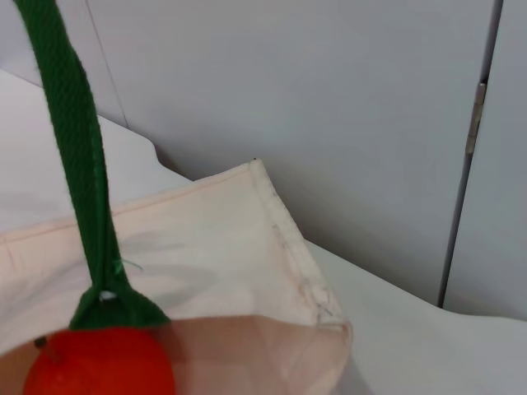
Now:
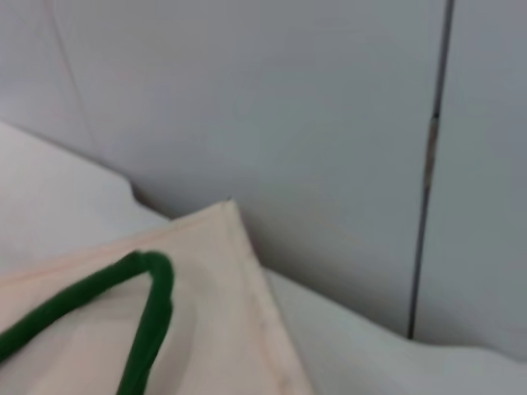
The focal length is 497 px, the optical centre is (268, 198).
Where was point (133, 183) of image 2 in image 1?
[157, 147]
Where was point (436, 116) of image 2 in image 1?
[484, 81]
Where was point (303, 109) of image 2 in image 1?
[341, 71]
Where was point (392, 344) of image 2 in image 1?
[420, 315]
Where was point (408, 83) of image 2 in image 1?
[457, 43]
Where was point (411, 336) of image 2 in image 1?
[439, 309]
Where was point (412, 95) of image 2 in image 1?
[461, 57]
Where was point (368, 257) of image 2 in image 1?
[399, 228]
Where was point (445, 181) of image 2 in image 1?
[489, 149]
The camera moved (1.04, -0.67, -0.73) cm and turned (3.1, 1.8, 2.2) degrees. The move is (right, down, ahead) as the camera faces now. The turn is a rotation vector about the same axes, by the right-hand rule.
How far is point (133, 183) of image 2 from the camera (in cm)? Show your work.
Same point in image 1: (157, 147)
Lens distortion: small
With the camera's turn undone = (157, 147) rotated by (-3.1, -1.8, -2.2) degrees = (140, 178)
Parallax in x = 140 - 133 = 7 px, too small to triangulate
Depth by eye ≈ 55.4 cm
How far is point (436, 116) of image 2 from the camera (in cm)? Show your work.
Same point in image 1: (484, 81)
Lens distortion: small
With the camera's turn undone = (484, 81) rotated by (-3.1, -1.8, -2.2) degrees = (459, 103)
Parallax in x = 459 - 436 = 23 px
Pixels from centre = 459 - 268 = 191 px
Depth = (focal length × move right - pixels from centre × move ahead) / parallax = (497 × 1.04 - 191 × (-0.73)) / 23 = (516.88 - (-139.43)) / 23 = 656.31 / 23 = 28.5 cm
